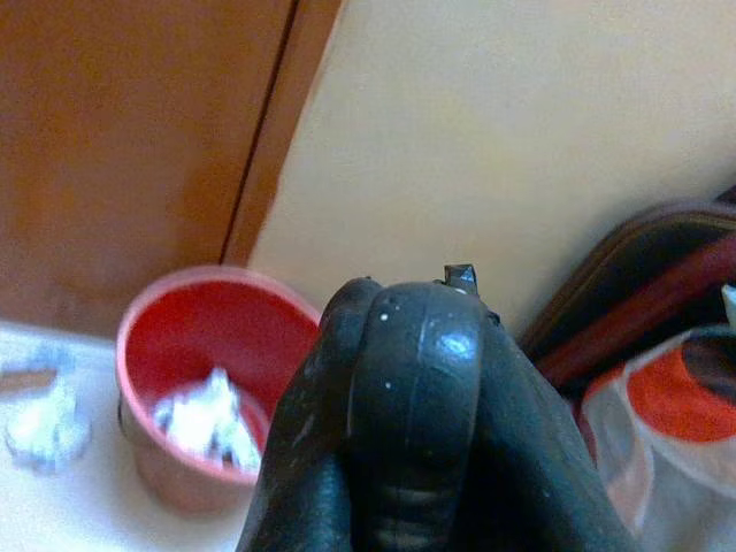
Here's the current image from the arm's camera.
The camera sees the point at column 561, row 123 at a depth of 0.52 m.
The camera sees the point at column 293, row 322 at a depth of 0.69 m.
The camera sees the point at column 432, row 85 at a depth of 0.48 m.
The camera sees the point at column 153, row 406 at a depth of 0.73 m.
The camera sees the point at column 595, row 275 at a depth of 0.63 m.
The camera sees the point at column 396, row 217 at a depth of 0.61 m.
